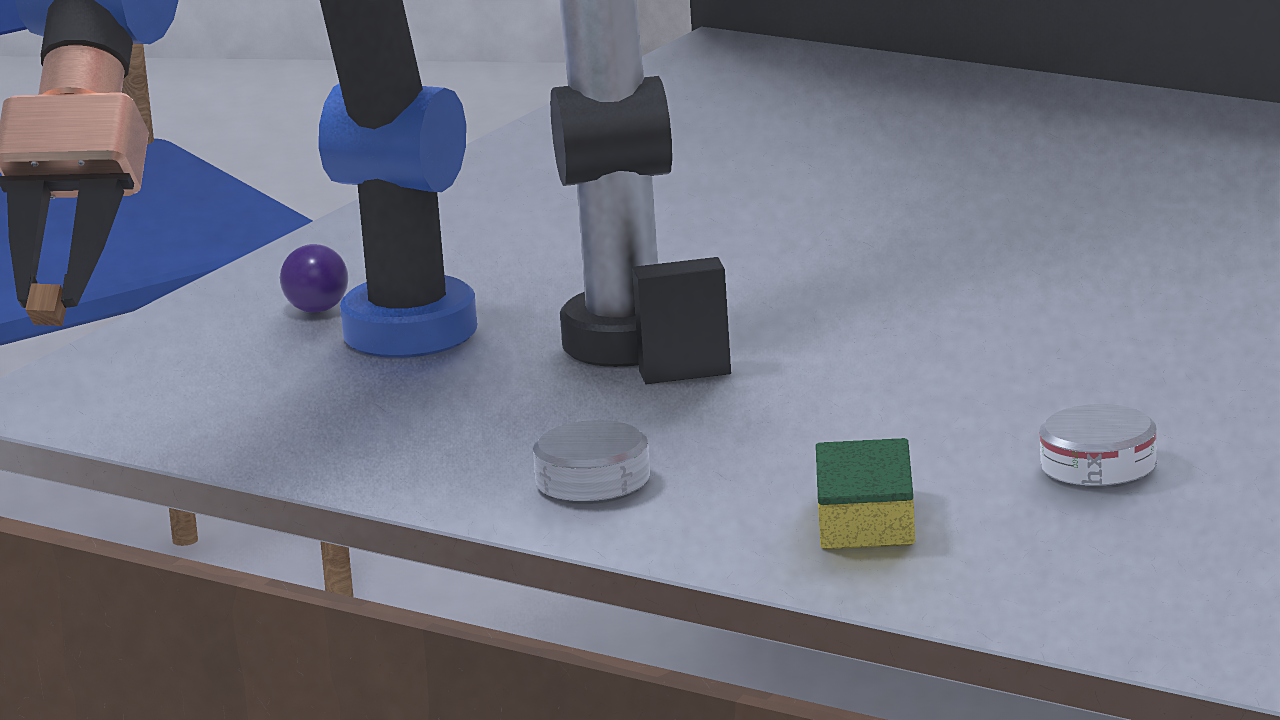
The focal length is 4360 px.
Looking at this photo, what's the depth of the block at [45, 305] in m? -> Maybe 3.02 m.
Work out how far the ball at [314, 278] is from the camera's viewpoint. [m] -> The depth is 3.58 m.
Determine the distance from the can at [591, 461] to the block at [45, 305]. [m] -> ~0.43 m
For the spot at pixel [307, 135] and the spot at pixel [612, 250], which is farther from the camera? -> I'd go with the spot at pixel [307, 135].
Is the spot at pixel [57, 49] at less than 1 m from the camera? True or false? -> false
